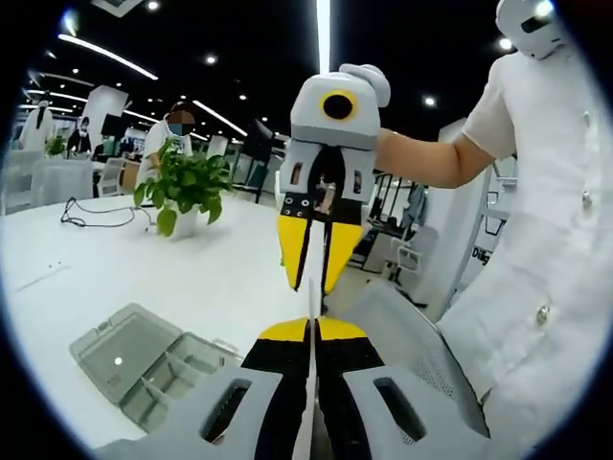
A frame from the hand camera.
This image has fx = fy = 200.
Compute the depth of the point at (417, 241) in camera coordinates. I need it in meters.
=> I'd say 2.529m.
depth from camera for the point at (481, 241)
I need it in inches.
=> Roughly 57.8in.
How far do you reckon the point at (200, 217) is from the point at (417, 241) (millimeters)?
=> 2613mm or so.
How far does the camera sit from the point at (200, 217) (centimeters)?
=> I'd say 88.6cm.
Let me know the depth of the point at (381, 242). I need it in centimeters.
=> Depth: 292.4cm.
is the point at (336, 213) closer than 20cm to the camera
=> yes
